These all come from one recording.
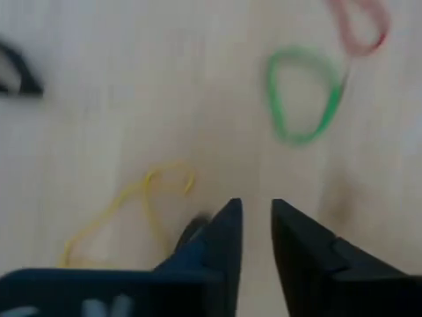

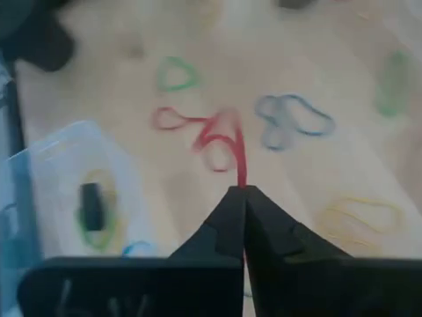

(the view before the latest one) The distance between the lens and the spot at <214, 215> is 19.4cm.
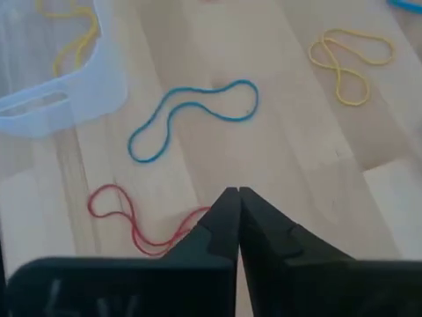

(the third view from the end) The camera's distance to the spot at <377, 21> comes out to 19.4cm.
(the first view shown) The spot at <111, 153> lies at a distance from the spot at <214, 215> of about 8.0cm.
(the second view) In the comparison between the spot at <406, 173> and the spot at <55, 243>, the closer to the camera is the spot at <406, 173>.
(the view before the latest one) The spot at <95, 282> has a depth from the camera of 3.5cm.
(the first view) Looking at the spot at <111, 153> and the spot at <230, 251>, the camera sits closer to the spot at <230, 251>.
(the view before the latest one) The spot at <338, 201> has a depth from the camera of 29.2cm.
